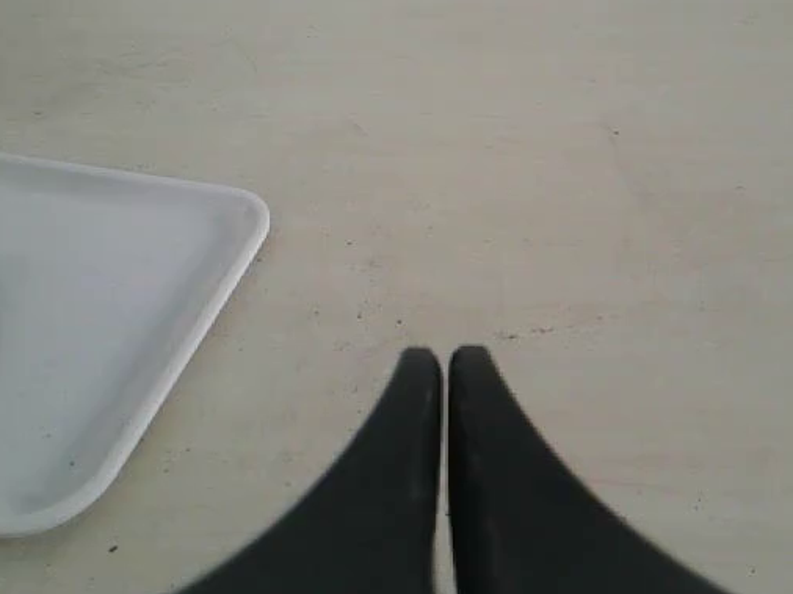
Ignoring sideways offset, the tray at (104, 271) is ahead of the fingertips along the tool axis by 0.238m.
Relative to the gripper, the tray is on the left.
